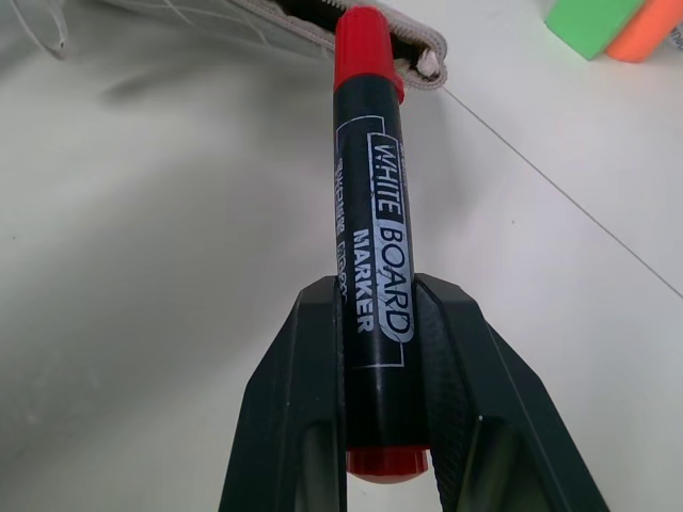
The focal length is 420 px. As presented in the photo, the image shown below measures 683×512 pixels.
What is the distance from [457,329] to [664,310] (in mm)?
229

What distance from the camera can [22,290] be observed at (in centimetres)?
16.7

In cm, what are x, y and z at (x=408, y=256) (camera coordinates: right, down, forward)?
(1.6, 0.0, 9.2)

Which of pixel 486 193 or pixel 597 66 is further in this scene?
pixel 597 66

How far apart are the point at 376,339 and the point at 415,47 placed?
0.115 m

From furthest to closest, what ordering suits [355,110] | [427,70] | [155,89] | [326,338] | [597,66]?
[597,66], [155,89], [427,70], [355,110], [326,338]

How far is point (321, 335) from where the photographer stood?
0.069 metres

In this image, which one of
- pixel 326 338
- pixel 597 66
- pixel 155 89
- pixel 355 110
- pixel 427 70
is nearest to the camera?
pixel 326 338

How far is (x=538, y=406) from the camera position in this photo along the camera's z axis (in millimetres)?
61

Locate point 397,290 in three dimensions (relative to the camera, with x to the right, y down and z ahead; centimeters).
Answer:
(1.3, 0.7, 8.6)

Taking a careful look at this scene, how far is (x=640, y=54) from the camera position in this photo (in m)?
0.343

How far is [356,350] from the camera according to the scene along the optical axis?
0.081 metres

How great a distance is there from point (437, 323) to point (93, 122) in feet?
0.667

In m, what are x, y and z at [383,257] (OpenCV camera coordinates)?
(0.010, 0.000, 0.089)

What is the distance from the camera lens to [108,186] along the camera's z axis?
0.631 ft

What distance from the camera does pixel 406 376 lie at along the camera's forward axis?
0.258 feet

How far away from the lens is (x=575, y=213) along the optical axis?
252 millimetres

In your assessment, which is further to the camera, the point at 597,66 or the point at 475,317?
the point at 597,66

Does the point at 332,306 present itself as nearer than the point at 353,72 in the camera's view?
Yes

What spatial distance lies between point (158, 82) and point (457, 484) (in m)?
0.231

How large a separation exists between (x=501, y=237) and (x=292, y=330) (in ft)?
0.614

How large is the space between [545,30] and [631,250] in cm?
20.5

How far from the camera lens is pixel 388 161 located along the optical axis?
10.1 centimetres
